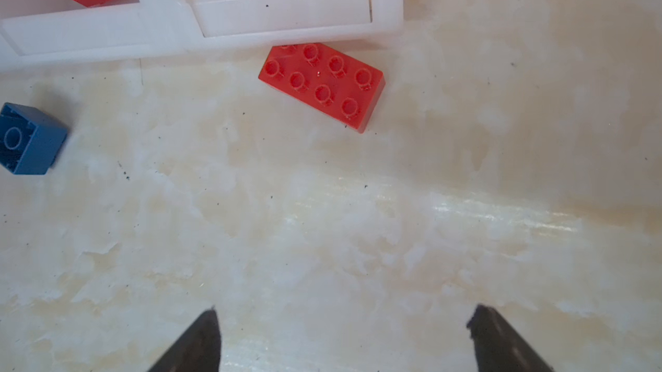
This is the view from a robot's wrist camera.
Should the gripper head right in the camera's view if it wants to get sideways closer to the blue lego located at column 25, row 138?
no

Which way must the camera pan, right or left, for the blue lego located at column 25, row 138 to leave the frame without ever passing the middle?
right

